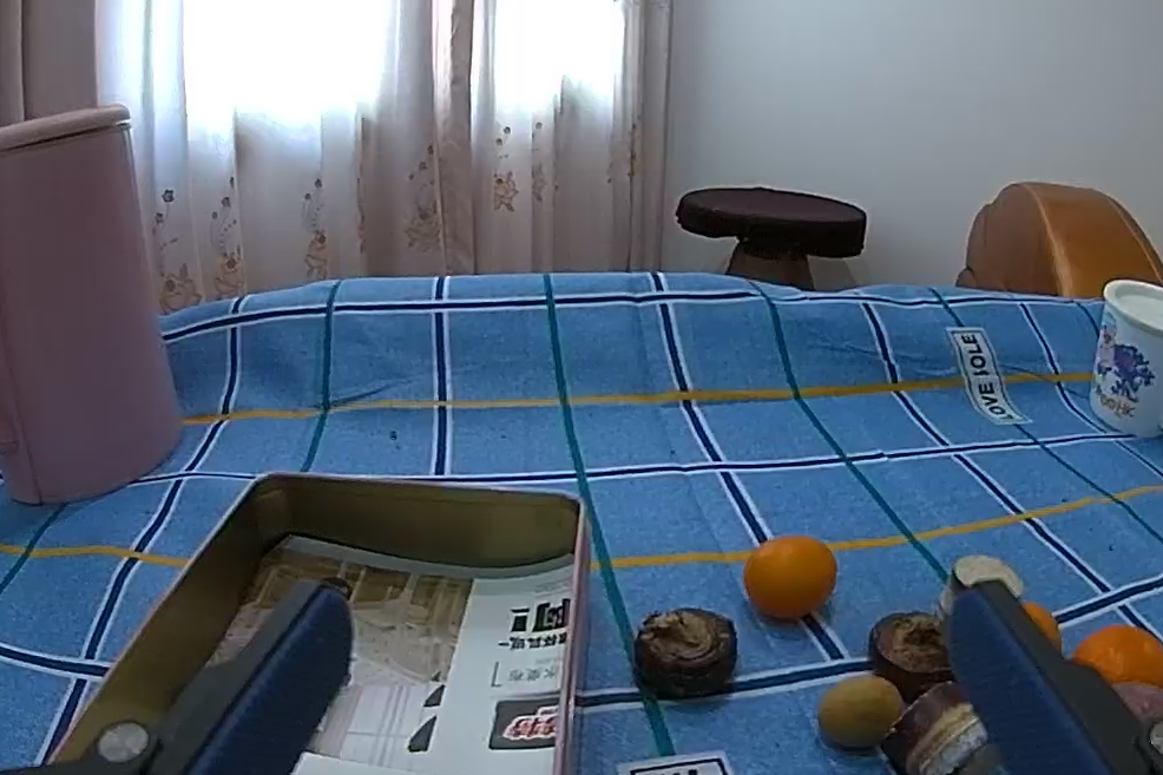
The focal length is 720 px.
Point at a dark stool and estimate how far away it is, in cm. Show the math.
Location: (782, 231)
Edge pixels: (677, 217), (860, 251)
Apparent size = √((860 − 677)² + (251 − 217)²) = 186 px
Real size ≈ 58.3 cm
Distance from the camera = focal length × real size / apparent size = 720 × 58.3 / 186 = 225.7 cm
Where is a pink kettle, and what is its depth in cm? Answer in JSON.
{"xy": [41, 199], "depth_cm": 26.9}
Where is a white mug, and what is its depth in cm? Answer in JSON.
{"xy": [1155, 337], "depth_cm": 42.0}
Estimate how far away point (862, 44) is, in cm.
229.4
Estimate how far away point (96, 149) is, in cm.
29.0
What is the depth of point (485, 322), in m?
0.476
